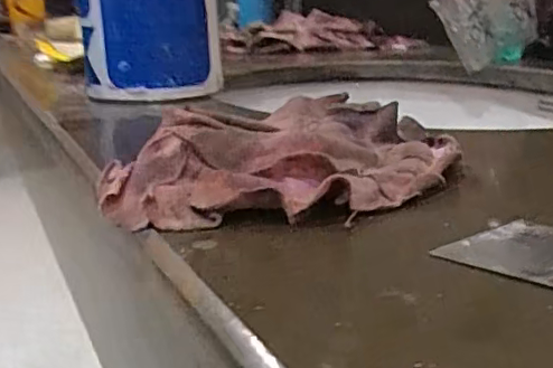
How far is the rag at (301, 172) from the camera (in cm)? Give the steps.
Opposite edges: (101, 172), (460, 156)
Real size ≈ 12.8 cm
Apparent size = √((460 − 101)² + (172 − 156)²) = 359 px
Focal length ≈ 640 px
Depth = focal length × real size / apparent size = 640 × 12.8 / 359 = 22.8 cm
